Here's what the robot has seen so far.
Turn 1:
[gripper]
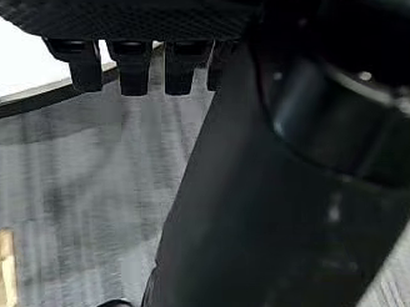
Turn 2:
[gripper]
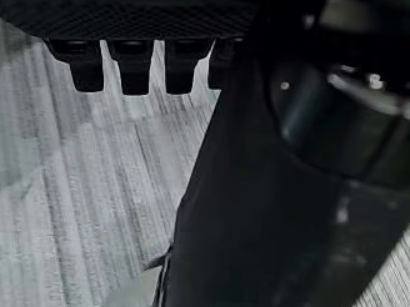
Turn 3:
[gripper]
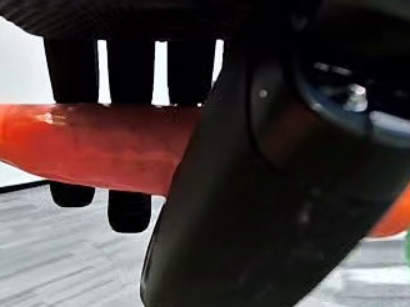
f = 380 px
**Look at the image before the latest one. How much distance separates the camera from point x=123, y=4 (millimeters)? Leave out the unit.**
65

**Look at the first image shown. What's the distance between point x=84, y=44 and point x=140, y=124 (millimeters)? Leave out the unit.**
574

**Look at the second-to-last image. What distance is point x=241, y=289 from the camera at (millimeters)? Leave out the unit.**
68

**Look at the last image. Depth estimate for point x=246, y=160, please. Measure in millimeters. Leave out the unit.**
64

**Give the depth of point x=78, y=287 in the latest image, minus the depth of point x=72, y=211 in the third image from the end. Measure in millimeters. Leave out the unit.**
655

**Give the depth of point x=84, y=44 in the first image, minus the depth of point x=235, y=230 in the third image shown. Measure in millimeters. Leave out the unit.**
40

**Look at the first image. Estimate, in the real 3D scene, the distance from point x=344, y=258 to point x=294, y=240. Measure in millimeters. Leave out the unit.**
7

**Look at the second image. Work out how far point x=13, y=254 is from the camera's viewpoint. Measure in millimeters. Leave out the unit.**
569

